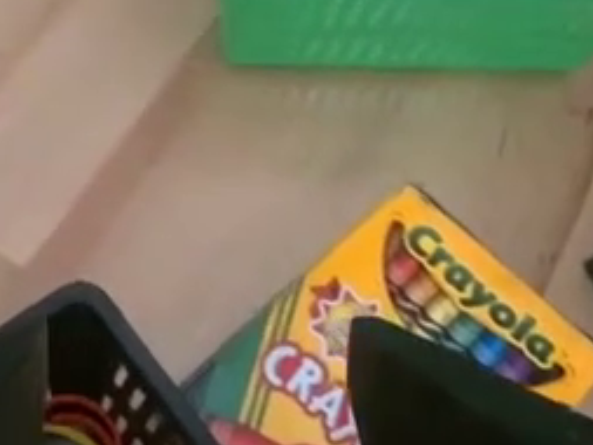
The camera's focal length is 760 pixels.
range the surface at (439, 139) to the surface at (155, 340) ... 4.8 inches
the surface at (577, 277) depth (from camera) ... 10.3 inches
farthest of the surface at (312, 242) and the surface at (273, 343) ... the surface at (312, 242)
depth at the surface at (155, 340) ... 8.8 inches
far object the surface at (183, 249) vs the surface at (273, 427) ... the surface at (183, 249)
camera range to the surface at (439, 139) ... 10.8 inches
